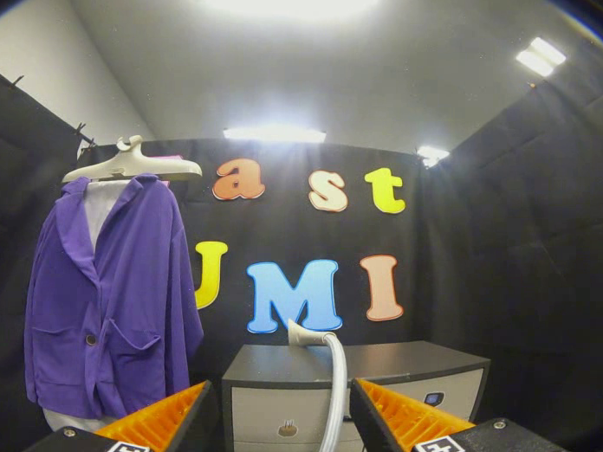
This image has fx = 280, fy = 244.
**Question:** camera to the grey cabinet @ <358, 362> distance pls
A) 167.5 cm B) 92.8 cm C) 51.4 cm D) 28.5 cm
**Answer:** C) 51.4 cm

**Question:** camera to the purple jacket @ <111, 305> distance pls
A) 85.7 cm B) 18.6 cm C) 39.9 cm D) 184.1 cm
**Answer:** C) 39.9 cm

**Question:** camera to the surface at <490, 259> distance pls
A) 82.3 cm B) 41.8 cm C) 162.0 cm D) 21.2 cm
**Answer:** A) 82.3 cm

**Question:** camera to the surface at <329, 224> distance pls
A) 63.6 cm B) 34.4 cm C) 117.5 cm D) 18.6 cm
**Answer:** C) 117.5 cm

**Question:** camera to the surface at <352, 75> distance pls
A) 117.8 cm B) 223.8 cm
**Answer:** B) 223.8 cm

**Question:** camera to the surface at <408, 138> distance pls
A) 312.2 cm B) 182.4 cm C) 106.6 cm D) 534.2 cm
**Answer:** A) 312.2 cm

